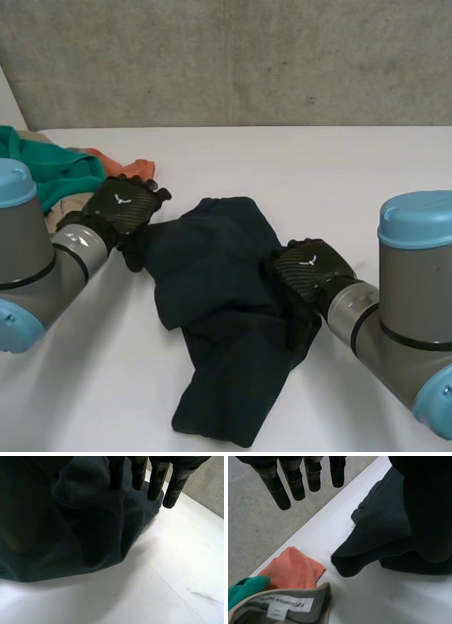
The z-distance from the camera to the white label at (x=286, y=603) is 16.1 cm.
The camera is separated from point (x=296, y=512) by 60.8 cm.
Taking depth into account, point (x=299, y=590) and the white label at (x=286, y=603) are 2.0 cm apart.
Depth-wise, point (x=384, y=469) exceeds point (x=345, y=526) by 16.6 cm.
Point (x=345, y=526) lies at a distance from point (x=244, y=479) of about 40.4 cm.
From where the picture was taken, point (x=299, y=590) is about 16.2 cm away.
